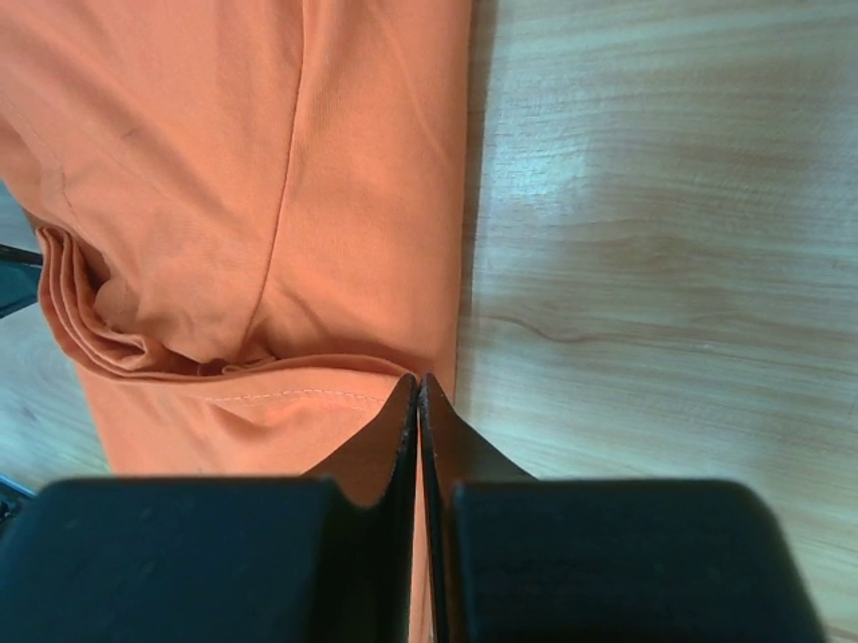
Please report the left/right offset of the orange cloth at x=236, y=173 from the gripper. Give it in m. left 0.051
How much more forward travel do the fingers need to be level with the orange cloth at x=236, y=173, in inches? 1.7
